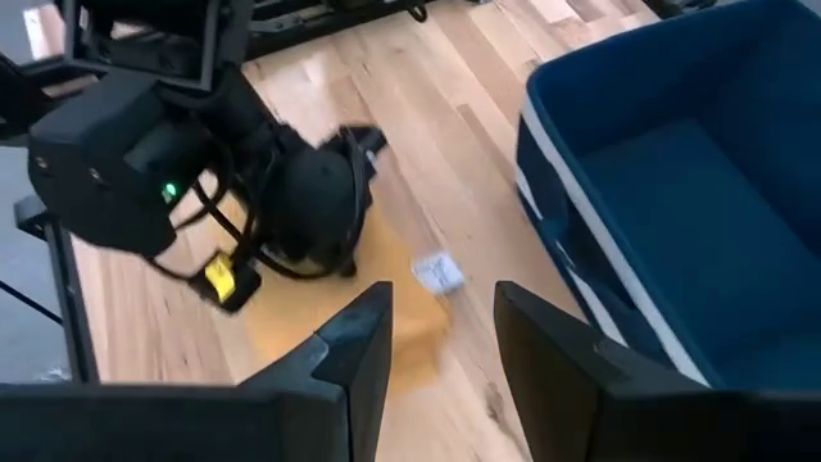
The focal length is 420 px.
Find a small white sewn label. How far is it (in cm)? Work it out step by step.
Position in the image: (438, 273)
Endpoints: (429, 257), (447, 292)
Apparent size = sqrt((447 - 429)^2 + (292 - 257)^2) = 39 px
Real size: about 3.6 cm
Depth = focal length * real size / apparent size = 420 * 3.6 / 39 = 38.8 cm
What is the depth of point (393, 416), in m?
0.33
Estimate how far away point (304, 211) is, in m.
0.27
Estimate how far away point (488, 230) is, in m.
0.40
